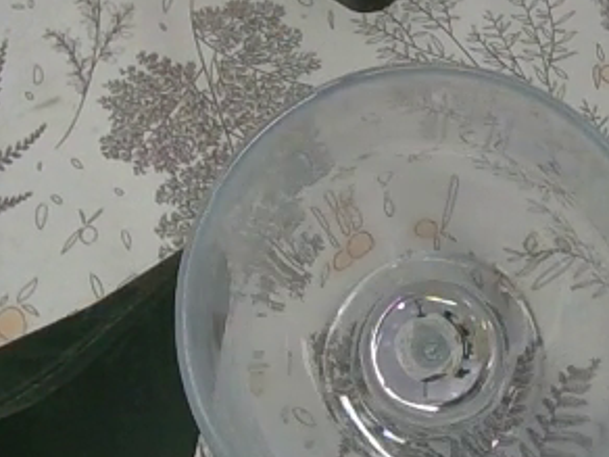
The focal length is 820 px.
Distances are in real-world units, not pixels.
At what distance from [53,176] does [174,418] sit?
0.230 meters

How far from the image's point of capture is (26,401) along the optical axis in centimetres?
8.5

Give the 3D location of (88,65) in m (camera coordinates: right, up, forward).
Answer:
(-0.086, 0.067, 0.346)

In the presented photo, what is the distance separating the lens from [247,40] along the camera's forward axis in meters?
0.336

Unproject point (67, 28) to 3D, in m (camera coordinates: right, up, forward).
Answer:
(-0.096, 0.083, 0.352)

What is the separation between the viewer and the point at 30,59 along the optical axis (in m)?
0.352

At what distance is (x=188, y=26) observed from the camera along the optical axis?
34.2 centimetres

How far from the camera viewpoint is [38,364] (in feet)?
0.318

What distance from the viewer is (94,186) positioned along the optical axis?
1.092 feet

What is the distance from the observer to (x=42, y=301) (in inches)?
12.83

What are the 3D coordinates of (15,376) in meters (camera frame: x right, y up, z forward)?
(-0.030, -0.015, 0.094)

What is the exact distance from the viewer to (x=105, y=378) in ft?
0.330

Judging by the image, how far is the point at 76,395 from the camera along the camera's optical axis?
9.3 centimetres
